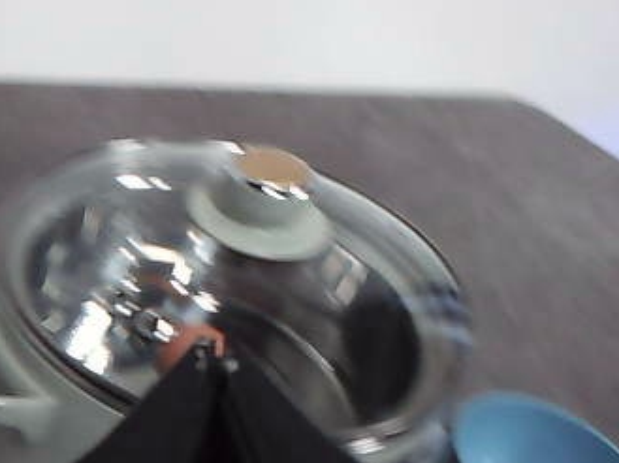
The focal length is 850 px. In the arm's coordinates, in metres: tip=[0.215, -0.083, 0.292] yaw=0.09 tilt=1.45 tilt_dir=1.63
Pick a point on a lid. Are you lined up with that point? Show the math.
Lid: at (230, 258)
Going straight down, the gripper lands: below the picture
Offset right in the picture ≈ 0.036 m
Offset up in the picture ≈ 0.232 m
Picture right, in the arm's axes = (cos(yaw), sin(yaw)) = (cos(0.09), sin(0.09)) = (0.996, 0.090)
Picture up, in the arm's axes = (-sin(yaw), cos(yaw)) = (-0.090, 0.996)
Move = offset right × picture right + offset up × picture up = 0.036 × (0.996, 0.090) + 0.232 × (-0.090, 0.996) = (0.015, 0.234) m
Goal = tip + move = (0.215, -0.083) + (0.015, 0.234) = (0.230, 0.151) m
Distance to move = √(0.015² + 0.234²) = 0.234 m
Lined up (within 0.02 m)? 0.234 ≥ 0.02, so no
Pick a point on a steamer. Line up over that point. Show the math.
Steamer: at (23, 390)
Going straight down, the gripper lands: below the picture
Offset right in the picture ≈ -0.041 m
Offset up in the picture ≈ 0.167 m
Picture right, in the arm's axes = (cos(yaw), sin(yaw)) = (cos(0.09), sin(0.09)) = (0.996, 0.090)
Picture up, in the arm's axes = (-sin(yaw), cos(yaw)) = (-0.090, 0.996)
Move = offset right × picture right + offset up × picture up = -0.041 × (0.996, 0.090) + 0.167 × (-0.090, 0.996) = (-0.056, 0.163) m
Goal = tip + move = (0.215, -0.083) + (-0.056, 0.163) = (0.159, 0.080) m
Distance to move = √((-0.056)² + 0.163²) = 0.172 m
Already lined up (within 0.02 m)? 0.172 ≥ 0.02, so no
